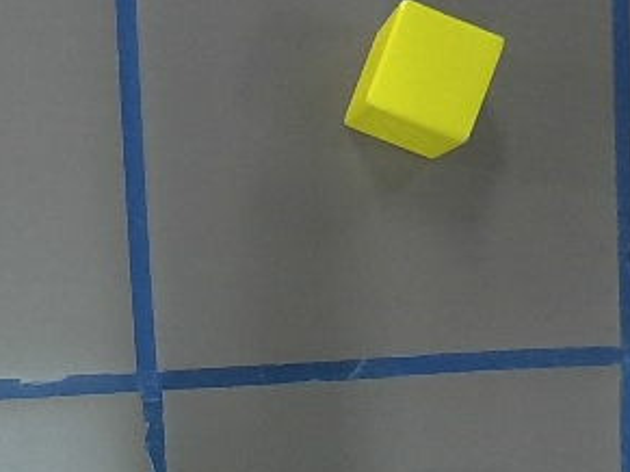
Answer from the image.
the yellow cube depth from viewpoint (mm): 442
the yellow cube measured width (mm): 54
